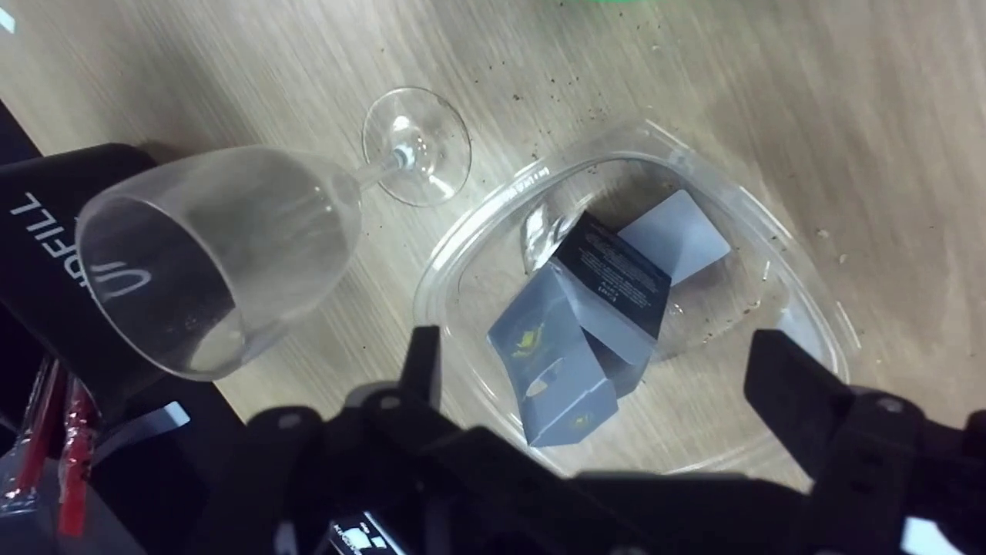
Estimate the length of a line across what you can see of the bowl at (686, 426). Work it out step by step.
Actual size ≈ 26.2 cm
Edges: (485, 200), (768, 458)
Size in the image = √((768 - 485)² + (458 - 200)²) = 383 px
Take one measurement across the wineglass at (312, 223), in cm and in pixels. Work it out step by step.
Actual size ≈ 22.2 cm
Edges: (99, 307), (470, 162)
Size in the image = √((470 - 99)² + (307 - 162)²) = 398 px
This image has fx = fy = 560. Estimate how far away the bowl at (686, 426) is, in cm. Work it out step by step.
Depth = focal length · actual size / size in the image = 560 · 26.2 / 383 = 38.3 cm
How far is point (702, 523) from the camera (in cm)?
8.5
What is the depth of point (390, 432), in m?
0.10
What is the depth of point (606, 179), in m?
0.34
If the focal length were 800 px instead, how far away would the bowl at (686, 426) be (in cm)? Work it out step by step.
Depth = focal length · actual size / size in the image = 800 · 26.2 / 383 = 54.7 cm
